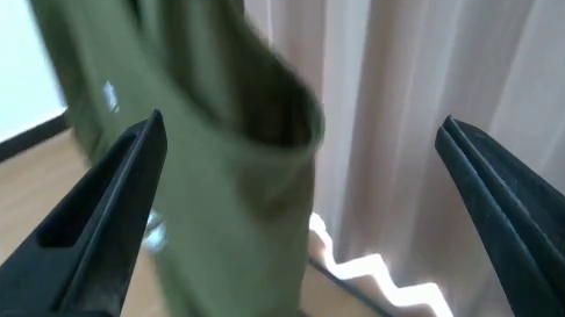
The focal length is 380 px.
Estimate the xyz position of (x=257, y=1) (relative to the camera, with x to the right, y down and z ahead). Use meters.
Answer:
(-0.056, -0.354, 0.833)

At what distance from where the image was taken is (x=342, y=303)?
1051 mm

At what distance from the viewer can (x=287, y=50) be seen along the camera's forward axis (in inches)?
34.69

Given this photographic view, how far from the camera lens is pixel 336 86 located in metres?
0.812

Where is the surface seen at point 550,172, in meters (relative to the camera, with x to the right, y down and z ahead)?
(0.450, 0.023, 0.631)

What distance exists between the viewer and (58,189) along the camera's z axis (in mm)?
1444

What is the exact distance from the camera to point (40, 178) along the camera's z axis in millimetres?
1495

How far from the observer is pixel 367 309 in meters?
1.036

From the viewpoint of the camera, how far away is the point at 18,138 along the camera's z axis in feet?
5.178

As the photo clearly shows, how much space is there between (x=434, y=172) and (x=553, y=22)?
0.345 meters

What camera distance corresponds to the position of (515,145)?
646 mm

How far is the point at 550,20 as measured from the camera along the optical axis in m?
0.520

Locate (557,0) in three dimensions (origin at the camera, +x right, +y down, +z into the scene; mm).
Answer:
(373, -215, 501)
